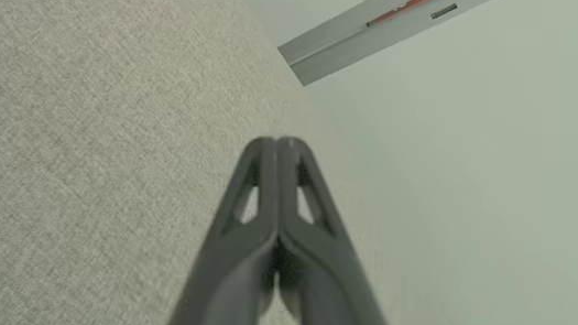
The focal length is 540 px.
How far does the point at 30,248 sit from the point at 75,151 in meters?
0.044

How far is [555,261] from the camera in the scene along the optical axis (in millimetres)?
972

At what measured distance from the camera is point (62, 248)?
0.618ft

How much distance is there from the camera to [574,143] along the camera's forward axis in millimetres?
827

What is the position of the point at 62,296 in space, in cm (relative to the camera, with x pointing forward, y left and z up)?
(18.3, 7.8, -4.6)

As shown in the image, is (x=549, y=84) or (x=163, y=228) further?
(x=549, y=84)

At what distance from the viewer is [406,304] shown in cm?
46.0

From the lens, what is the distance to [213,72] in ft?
1.056

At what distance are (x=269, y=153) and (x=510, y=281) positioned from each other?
1.025 meters

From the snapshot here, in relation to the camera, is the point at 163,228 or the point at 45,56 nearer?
the point at 45,56

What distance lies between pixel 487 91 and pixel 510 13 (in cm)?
11.9

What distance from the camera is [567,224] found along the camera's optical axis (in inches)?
36.16

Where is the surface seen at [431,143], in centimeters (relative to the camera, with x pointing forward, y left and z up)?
(85.6, -22.1, 3.1)

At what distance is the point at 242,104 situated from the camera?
0.339 metres

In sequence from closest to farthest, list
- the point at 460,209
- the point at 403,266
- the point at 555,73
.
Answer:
the point at 403,266, the point at 555,73, the point at 460,209

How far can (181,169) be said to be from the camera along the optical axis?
0.258 m

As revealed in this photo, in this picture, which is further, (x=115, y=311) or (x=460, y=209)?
(x=460, y=209)

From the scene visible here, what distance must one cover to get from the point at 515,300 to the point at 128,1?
98.0cm

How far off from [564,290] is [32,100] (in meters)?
1.039

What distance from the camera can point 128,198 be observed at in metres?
0.223

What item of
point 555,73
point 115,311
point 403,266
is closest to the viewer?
point 115,311

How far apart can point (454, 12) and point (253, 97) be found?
0.471m

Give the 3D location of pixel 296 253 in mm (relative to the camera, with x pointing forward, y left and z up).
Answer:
(73, -1, -12)
